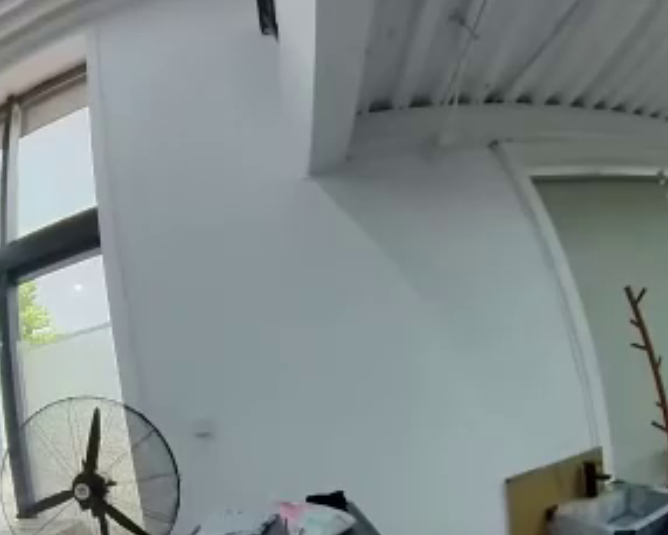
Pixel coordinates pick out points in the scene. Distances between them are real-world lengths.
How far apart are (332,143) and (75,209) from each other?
6.636 ft

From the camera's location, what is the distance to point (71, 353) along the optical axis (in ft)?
6.491

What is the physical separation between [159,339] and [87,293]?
96.6 centimetres

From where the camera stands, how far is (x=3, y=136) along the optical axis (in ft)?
8.840

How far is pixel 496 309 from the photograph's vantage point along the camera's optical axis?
216.3cm

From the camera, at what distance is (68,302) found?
2136 mm

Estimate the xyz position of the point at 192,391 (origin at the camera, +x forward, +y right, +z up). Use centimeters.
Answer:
(168.0, -71.9, -63.2)

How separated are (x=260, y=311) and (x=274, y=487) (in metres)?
0.944

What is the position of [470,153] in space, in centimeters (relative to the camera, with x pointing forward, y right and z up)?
(256.4, 91.6, 76.9)

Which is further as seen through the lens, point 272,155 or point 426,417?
point 272,155

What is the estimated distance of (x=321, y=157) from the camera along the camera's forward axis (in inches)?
83.78

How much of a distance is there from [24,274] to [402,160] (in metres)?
2.889

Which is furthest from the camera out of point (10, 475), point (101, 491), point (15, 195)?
point (15, 195)

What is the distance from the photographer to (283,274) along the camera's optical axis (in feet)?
6.612

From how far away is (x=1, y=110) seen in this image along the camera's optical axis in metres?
2.897

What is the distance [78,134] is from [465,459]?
3871mm

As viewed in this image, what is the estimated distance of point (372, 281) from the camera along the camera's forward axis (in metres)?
2.083

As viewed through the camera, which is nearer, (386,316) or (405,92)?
(386,316)

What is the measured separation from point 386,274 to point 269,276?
64.6 cm

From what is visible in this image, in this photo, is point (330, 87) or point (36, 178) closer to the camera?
point (330, 87)

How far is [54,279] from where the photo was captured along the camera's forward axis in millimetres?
2199

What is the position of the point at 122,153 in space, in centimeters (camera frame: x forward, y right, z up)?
(222.7, -135.5, 88.4)

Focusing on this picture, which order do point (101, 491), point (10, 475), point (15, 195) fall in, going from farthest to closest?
point (15, 195), point (10, 475), point (101, 491)
